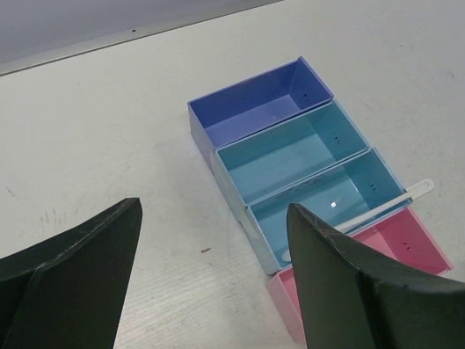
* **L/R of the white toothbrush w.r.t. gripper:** right
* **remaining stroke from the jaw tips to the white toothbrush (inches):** 5
